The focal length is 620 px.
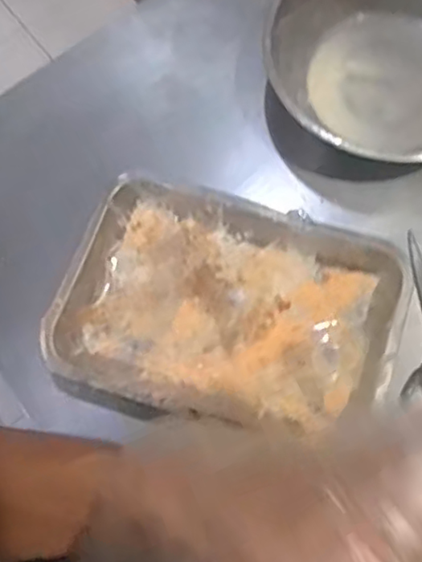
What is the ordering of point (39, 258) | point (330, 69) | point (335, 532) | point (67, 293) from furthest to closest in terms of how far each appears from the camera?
1. point (39, 258)
2. point (330, 69)
3. point (67, 293)
4. point (335, 532)

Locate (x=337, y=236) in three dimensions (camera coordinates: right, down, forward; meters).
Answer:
(0.119, -0.042, 0.581)

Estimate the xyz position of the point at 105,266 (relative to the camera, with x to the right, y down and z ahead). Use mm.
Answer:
(-100, -15, 614)

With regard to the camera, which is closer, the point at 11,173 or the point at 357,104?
the point at 357,104

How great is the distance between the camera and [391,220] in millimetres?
610

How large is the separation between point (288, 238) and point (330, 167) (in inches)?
3.52

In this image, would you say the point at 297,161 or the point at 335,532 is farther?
the point at 297,161

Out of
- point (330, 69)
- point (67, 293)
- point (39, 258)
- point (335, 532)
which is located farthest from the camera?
point (39, 258)

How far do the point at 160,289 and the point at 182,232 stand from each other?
0.197 feet

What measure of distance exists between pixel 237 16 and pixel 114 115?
0.181 metres

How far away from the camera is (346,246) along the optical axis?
0.582 m

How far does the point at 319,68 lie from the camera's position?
0.651 meters

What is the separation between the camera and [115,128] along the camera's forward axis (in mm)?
693

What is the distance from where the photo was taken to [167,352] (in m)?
0.600

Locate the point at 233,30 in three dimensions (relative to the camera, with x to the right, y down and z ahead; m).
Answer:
(0.025, -0.286, 0.687)

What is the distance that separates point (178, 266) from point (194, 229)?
1.58 inches

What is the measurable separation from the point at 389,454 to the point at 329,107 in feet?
1.640

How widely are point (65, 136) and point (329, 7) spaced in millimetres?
325

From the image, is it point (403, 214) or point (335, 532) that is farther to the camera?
point (403, 214)

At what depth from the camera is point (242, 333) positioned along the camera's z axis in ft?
1.955

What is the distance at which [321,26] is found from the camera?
0.649 meters

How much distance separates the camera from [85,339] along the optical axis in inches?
23.74

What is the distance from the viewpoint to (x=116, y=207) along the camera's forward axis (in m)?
0.623
